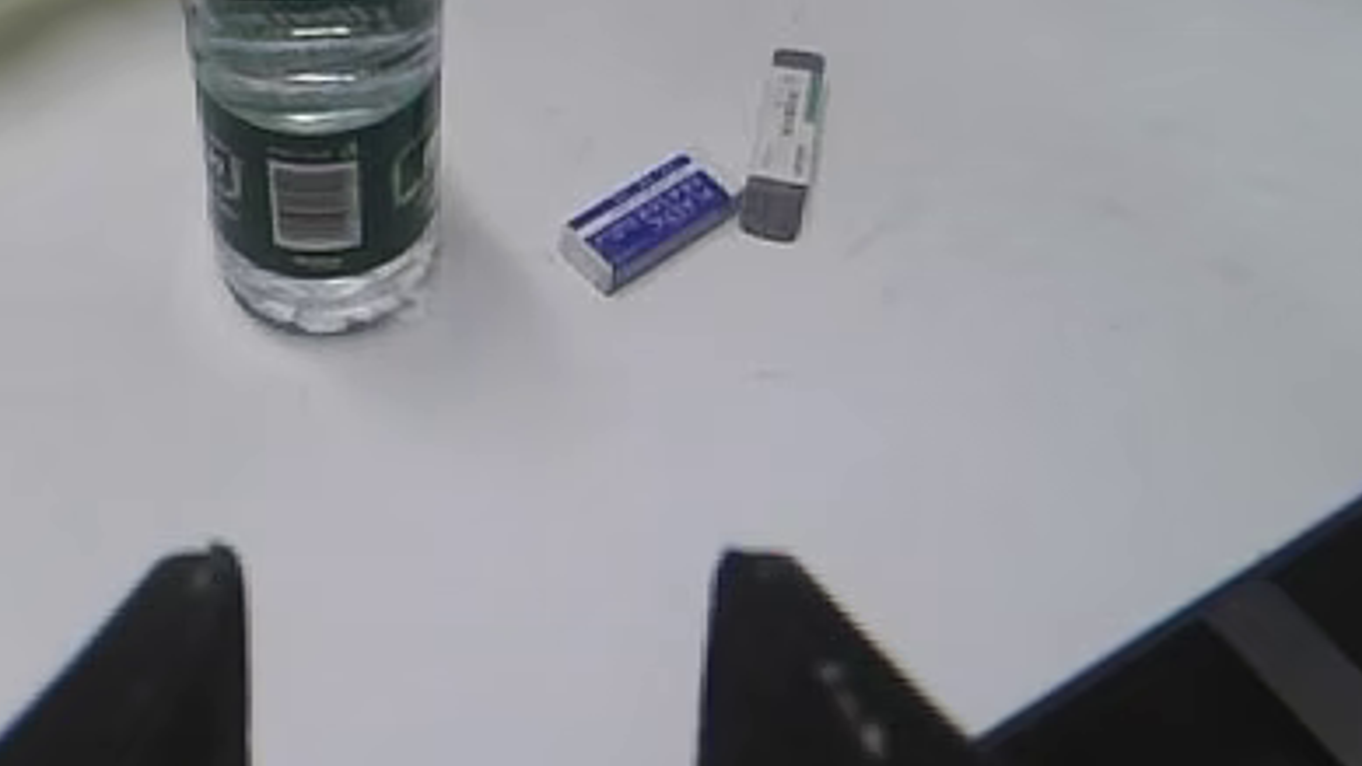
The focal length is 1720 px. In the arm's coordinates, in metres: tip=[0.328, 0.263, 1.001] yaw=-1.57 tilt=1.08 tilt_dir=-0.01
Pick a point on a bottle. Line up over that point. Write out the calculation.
Bottle: at (309, 33)
Spot straight below the gripper: below the image
Error right in the image: about -0.028 m
Error up in the image: about 0.214 m
Image right, in the arm's axes = (cos(yaw), sin(yaw)) = (cos(-1.57), sin(-1.57)) = (0.001, -1.000)
Image up, in the arm's axes = (-sin(yaw), cos(yaw)) = (1.000, 0.001)
Move = error right * image right + error up * image up = -0.028 * (0.001, -1.000) + 0.214 * (1.000, 0.001) = (0.214, 0.028) m
Target = tip + move = (0.328, 0.263) + (0.214, 0.028) = (0.542, 0.291) m
Length of the move = sqrt(0.214^2 + 0.028^2) = 0.216 m
Lined up already (within 0.02 m)? 0.216 >= 0.02, so no
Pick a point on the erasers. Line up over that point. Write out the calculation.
Erasers: at (652, 222)
Spot straight below the gripper: below the image
Error right in the image: about 0.058 m
Error up in the image: about 0.243 m
Image right, in the arm's axes = (cos(yaw), sin(yaw)) = (cos(-1.57), sin(-1.57)) = (0.001, -1.000)
Image up, in the arm's axes = (-sin(yaw), cos(yaw)) = (1.000, 0.001)
Move = error right * image right + error up * image up = 0.058 * (0.001, -1.000) + 0.243 * (1.000, 0.001) = (0.243, -0.058) m
Target = tip + move = (0.328, 0.263) + (0.243, -0.058) = (0.571, 0.205) m
Length of the move = sqrt(0.243^2 + (-0.058)^2) = 0.250 m
Lined up already (within 0.02 m)? 0.250 >= 0.02, so no
